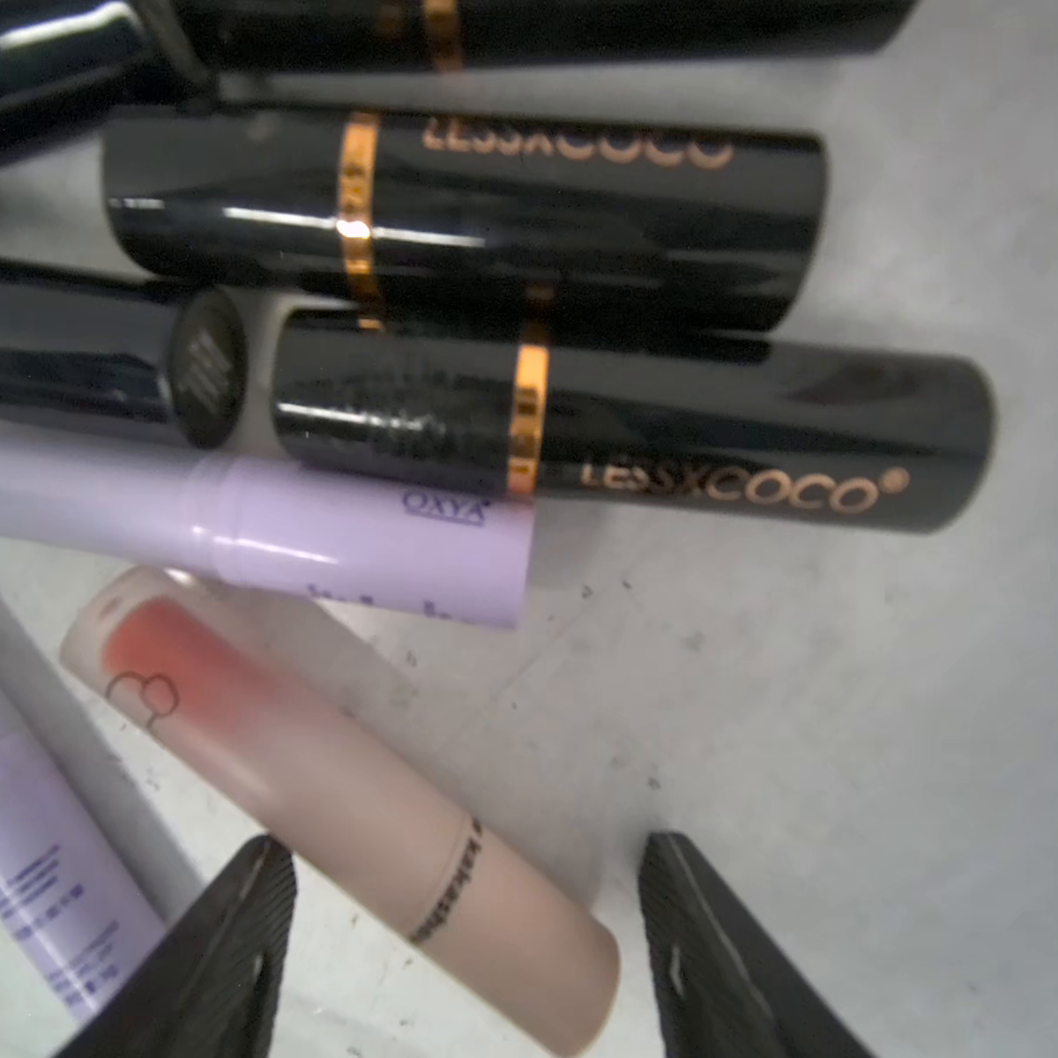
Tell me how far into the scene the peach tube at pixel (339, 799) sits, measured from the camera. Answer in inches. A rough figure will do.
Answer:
It's roughly 3in from the lens.
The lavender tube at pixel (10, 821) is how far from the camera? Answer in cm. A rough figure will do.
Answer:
Around 10cm.
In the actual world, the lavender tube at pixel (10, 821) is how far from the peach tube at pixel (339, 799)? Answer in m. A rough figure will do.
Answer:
Looks like 0.06m.
